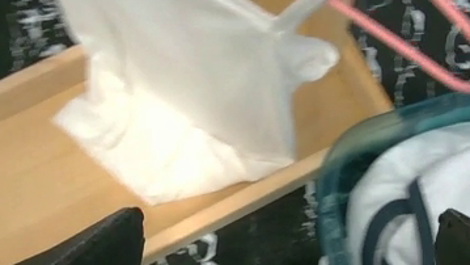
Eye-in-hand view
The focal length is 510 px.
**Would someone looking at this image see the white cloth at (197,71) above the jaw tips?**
yes

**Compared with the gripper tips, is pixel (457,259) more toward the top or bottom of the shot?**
bottom

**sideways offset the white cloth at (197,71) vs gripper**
3 inches left

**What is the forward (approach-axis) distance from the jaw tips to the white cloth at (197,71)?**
~10 inches

